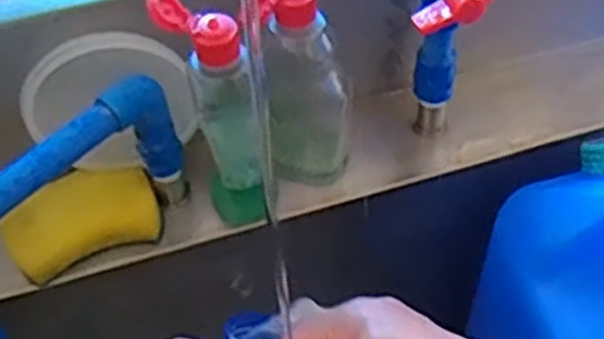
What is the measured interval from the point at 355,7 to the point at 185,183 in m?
0.172

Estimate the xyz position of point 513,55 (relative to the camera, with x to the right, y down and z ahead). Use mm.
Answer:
(177, -95, 693)

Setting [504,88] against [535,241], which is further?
[504,88]

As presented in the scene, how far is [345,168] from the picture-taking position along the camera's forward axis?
0.639 metres

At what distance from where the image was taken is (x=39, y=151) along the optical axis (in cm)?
48.9

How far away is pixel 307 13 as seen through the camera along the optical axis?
52.1cm

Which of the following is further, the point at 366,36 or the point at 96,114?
the point at 366,36

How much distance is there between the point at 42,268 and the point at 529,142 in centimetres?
36.4

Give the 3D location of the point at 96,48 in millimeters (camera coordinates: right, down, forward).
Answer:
(-127, -75, 535)

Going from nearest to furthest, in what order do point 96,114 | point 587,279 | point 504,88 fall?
1. point 96,114
2. point 587,279
3. point 504,88

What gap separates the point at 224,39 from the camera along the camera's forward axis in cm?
49.9

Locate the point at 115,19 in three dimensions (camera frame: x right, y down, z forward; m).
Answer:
(-0.114, -0.092, 0.528)

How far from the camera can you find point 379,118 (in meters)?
0.654

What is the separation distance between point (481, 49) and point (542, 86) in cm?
5.9

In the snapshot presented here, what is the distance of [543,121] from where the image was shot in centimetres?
65.4

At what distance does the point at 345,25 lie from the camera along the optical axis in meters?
0.597

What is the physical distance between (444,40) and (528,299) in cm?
18.8

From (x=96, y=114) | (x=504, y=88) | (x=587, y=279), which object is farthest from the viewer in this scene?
(x=504, y=88)

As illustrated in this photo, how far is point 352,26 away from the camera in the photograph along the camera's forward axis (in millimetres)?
599

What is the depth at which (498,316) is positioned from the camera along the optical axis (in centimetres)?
57.9

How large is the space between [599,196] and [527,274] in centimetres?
7.3

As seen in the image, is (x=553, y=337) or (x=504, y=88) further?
(x=504, y=88)

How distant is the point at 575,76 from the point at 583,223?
6.51 inches
